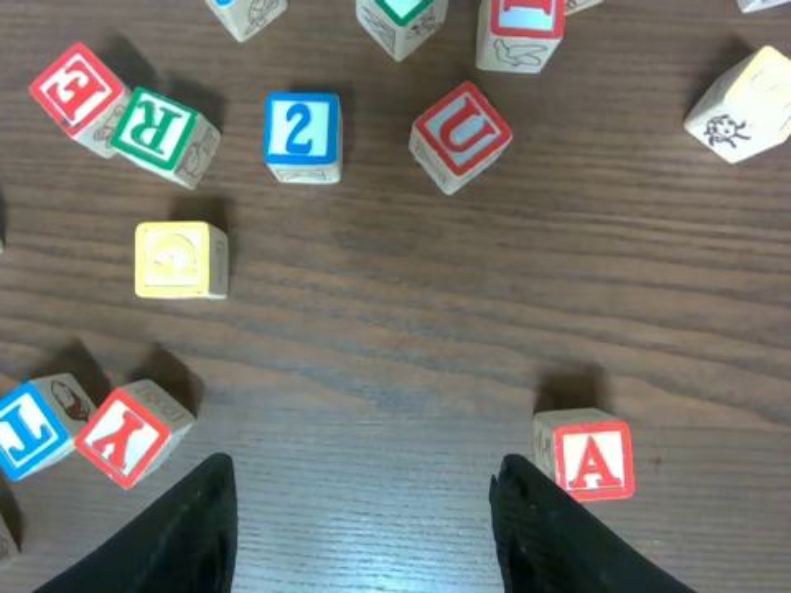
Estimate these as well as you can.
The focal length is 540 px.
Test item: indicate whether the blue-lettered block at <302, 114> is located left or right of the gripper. Left, I think.
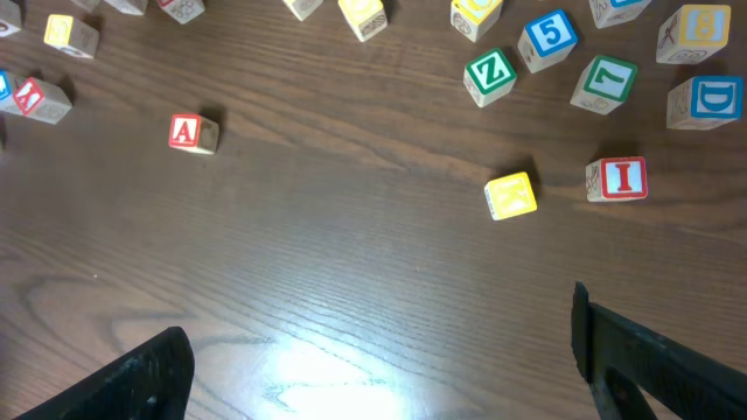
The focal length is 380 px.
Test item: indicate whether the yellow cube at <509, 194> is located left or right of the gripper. Right, I think.
